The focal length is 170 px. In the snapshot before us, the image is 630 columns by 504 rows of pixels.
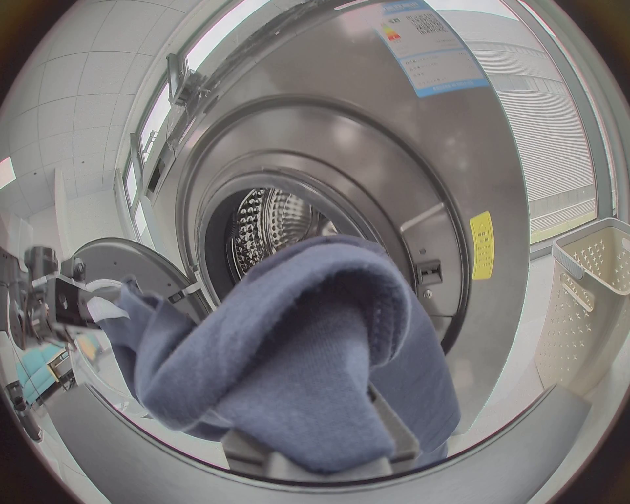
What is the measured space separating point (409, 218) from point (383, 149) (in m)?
0.060

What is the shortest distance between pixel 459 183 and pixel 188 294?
1.395ft

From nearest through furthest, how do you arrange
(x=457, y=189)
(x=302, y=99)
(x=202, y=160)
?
(x=457, y=189) → (x=302, y=99) → (x=202, y=160)

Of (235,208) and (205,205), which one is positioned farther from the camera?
(235,208)

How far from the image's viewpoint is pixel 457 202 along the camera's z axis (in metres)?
0.104

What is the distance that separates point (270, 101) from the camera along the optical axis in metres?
0.132

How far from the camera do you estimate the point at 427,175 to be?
10.9 cm

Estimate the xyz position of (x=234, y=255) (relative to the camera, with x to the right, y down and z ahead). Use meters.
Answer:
(-0.163, 0.009, 0.322)

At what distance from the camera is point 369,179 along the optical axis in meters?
0.132

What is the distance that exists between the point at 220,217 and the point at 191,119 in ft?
0.512

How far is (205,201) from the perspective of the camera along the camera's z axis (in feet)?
0.739

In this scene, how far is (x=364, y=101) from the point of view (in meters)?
0.105

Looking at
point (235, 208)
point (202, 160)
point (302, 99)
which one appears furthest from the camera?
point (235, 208)

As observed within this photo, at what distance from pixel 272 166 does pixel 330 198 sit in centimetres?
7.1

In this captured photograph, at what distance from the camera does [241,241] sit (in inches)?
12.40

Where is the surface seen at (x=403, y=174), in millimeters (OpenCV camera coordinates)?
(69, -60, 118)

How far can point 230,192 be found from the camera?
0.191 m

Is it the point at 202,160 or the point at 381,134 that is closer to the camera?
the point at 381,134

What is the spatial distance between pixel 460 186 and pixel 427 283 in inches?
3.43

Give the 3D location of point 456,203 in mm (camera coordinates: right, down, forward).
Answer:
(107, -36, 104)

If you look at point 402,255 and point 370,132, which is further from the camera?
point 402,255

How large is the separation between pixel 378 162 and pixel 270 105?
0.396 ft

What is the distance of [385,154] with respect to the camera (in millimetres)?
118
